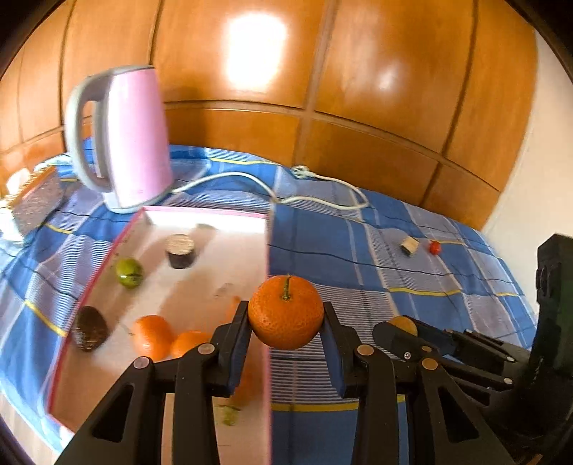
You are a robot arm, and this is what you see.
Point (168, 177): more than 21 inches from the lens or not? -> no
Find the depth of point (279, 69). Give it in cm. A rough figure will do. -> 34 centimeters
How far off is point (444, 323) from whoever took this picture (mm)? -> 240 millimeters
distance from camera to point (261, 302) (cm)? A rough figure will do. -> 10 centimeters
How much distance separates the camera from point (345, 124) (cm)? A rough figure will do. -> 42 centimeters
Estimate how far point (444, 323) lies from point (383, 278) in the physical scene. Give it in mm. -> 121 millimeters
